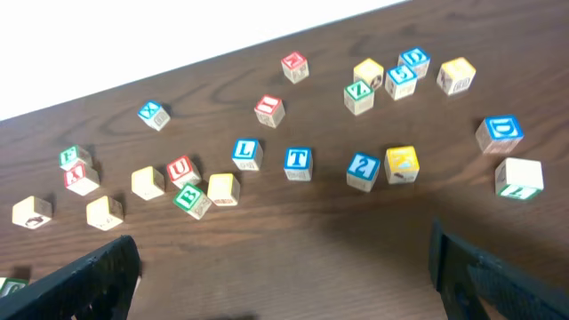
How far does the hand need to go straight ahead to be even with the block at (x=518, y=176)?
About 18.1cm.

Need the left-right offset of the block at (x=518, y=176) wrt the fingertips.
23.4cm right.

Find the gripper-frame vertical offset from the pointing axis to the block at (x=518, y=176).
6.2cm down.

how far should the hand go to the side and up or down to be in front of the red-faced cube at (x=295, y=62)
1.8cm right and 2.3cm up.

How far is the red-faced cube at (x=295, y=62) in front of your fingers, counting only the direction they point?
About 38.6cm.

